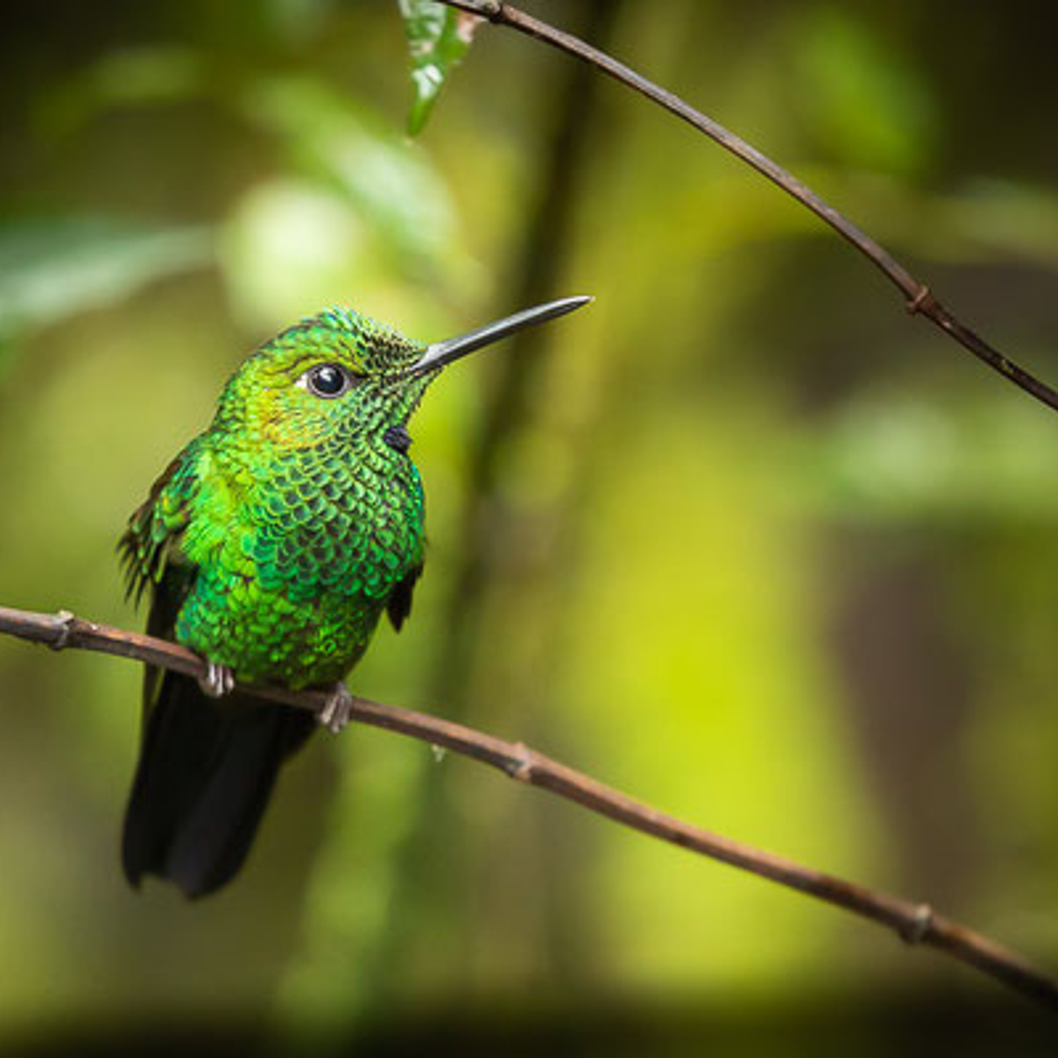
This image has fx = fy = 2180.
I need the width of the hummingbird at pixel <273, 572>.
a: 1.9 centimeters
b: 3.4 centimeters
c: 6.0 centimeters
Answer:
b: 3.4 centimeters
